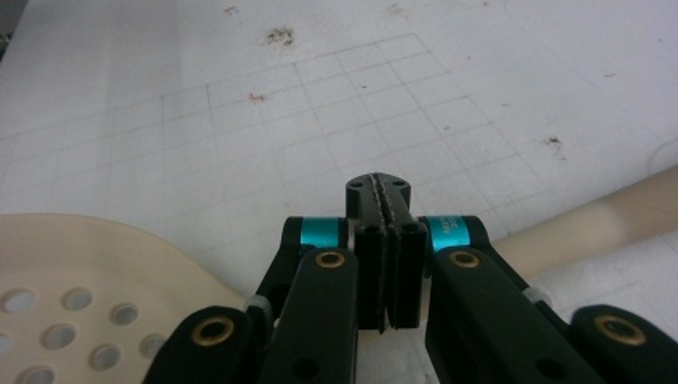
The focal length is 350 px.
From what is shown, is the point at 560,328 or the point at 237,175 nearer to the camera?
the point at 560,328

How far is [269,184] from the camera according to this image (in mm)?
141

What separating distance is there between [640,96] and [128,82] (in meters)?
0.254

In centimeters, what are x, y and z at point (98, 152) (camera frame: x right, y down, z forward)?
(-11.1, -1.9, 15.9)

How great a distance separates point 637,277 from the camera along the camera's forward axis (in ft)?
0.353

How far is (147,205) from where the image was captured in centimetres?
13.9

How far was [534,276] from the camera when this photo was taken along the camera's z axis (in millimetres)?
101

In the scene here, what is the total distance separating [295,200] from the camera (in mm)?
135

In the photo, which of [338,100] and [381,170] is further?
[338,100]

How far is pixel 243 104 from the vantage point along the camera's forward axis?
6.75 inches

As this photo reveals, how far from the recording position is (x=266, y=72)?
0.185 metres

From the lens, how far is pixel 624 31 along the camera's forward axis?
0.603ft

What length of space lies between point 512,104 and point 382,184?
4.05 inches

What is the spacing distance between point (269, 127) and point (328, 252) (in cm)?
10.5

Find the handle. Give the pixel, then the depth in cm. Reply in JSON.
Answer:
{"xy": [606, 216], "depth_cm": 11.3}

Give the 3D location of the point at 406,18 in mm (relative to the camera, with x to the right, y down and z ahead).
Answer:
(41, -105, 207)

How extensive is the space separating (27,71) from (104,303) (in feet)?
0.574
